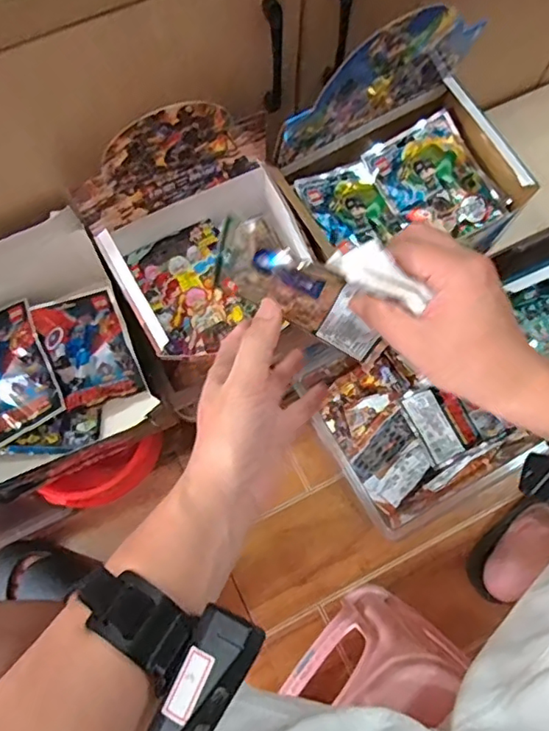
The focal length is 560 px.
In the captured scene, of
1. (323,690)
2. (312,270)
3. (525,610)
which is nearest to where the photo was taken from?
(312,270)

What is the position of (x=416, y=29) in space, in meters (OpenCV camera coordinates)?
(0.133, -0.313, 0.521)

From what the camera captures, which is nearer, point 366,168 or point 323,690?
point 366,168

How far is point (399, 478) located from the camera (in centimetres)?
81.2

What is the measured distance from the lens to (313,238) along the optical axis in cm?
59.4

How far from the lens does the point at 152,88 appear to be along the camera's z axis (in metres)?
0.52

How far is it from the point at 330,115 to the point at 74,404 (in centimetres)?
42.0

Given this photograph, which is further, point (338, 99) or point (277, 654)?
point (277, 654)

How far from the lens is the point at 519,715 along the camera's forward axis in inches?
17.02

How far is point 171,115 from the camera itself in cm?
50.2

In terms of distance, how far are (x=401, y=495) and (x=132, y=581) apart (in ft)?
1.88

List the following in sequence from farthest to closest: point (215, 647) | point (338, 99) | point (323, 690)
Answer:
point (323, 690) → point (338, 99) → point (215, 647)

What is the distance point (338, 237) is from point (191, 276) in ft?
0.58

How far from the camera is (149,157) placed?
537 mm

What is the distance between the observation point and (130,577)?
31.5cm

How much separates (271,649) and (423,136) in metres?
0.73

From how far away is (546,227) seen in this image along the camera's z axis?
762mm

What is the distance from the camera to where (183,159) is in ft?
1.85

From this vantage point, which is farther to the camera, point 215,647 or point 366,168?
point 366,168

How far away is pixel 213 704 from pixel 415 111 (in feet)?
2.12

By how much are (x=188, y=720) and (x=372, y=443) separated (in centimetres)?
56.9

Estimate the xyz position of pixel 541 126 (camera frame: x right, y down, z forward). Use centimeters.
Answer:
(36.3, -32.6, 76.3)

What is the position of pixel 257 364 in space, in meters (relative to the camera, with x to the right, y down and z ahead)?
(-0.011, -0.001, 0.358)
